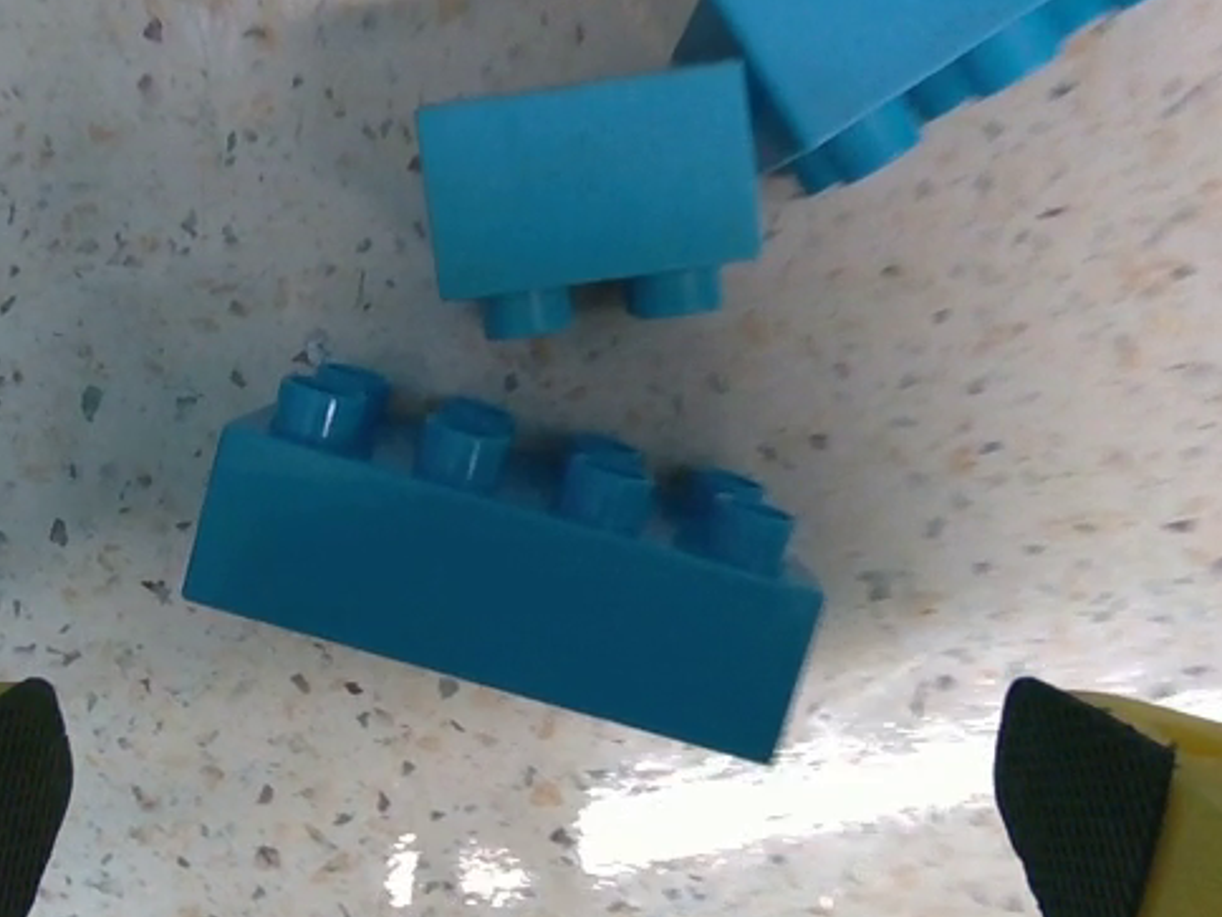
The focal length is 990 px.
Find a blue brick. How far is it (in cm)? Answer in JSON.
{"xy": [617, 178], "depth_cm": 9.4}
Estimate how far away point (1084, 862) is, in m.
0.080
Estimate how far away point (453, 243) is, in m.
0.096
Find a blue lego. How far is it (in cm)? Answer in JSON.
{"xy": [539, 574], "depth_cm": 9.8}
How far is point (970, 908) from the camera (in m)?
0.132
